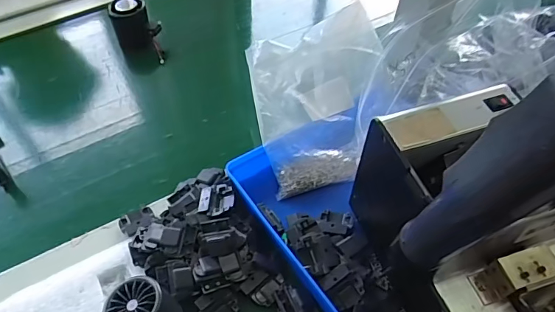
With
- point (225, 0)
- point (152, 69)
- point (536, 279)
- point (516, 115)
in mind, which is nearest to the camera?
point (516, 115)

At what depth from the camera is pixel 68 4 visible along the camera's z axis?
2.445ft

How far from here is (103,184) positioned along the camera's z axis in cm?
51.5

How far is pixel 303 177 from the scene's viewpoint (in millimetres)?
488

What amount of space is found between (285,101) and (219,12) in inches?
13.75

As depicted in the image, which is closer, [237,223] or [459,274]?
[459,274]

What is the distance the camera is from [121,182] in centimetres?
51.9

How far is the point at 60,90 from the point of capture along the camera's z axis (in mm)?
1237

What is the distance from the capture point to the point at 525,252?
344mm

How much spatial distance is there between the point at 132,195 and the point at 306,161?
0.681ft

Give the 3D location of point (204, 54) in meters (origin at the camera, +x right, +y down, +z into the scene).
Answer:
(-0.130, -0.175, 0.779)

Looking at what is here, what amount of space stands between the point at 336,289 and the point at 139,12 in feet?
1.59

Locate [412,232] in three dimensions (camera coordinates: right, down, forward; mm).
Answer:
(81, 47, 272)

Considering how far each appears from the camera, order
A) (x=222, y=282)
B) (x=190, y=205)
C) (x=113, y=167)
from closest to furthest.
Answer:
(x=222, y=282)
(x=190, y=205)
(x=113, y=167)

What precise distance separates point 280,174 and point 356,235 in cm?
10.6

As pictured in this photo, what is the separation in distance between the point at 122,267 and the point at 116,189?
4.34 inches

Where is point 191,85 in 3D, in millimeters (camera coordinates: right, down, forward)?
(-147, -117, 741)

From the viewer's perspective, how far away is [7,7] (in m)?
0.72

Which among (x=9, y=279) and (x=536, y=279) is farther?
(x=9, y=279)

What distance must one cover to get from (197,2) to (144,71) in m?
0.17

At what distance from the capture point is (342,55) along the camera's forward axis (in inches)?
21.43

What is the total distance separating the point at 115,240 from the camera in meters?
0.46

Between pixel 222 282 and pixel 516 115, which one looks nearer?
pixel 516 115
